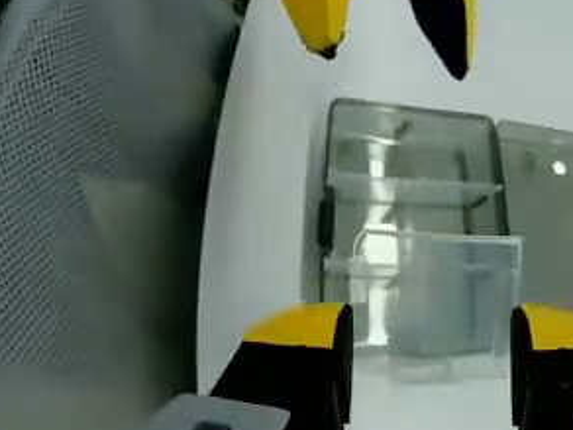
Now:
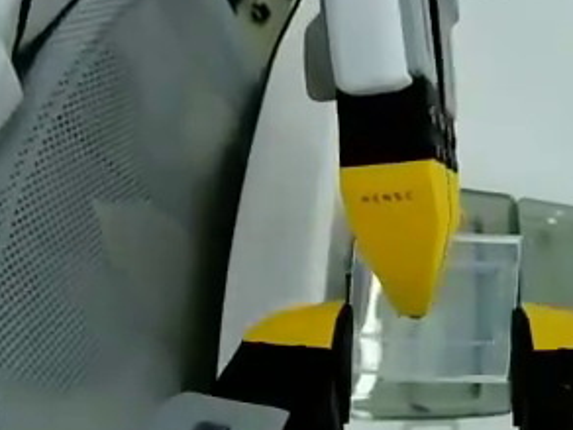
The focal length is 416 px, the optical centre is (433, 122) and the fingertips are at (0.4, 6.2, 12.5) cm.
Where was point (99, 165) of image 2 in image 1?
[74, 116]
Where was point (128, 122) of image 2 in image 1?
[102, 73]
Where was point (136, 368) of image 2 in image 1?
[112, 339]
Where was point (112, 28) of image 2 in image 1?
out of view
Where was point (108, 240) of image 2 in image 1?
[84, 194]
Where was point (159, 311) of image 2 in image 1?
[134, 277]
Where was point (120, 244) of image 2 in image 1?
[96, 200]
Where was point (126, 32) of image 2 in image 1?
out of view
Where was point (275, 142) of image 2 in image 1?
[248, 98]
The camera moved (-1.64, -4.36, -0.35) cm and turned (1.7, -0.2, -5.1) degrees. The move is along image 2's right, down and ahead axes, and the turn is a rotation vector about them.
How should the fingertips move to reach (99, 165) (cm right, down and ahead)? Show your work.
In image 1: (74, 116)
Lens distortion: too large to triangulate
Estimated depth ≈ 17.7 cm
Right of the camera ≈ -18.8 cm
Down from the camera ≈ 2.4 cm
From the fingertips = (right, down, depth) − fingertips = (-18.8, 2.4, 17.7) − (0.4, 6.2, 12.5) = (-19.2, -3.8, 5.2) cm
Would the fingertips close on that exact spot? no
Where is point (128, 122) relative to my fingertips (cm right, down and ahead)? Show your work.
In image 1: (102, 73)
Lens distortion: too large to triangulate
Estimated depth ≈ 19.5 cm
Right of the camera ≈ -17.8 cm
Down from the camera ≈ 0.0 cm
From the fingertips = (right, down, depth) − fingertips = (-17.8, 0.0, 19.5) − (0.4, 6.2, 12.5) = (-18.2, -6.2, 7.0) cm
Would the fingertips close on that exact spot? no
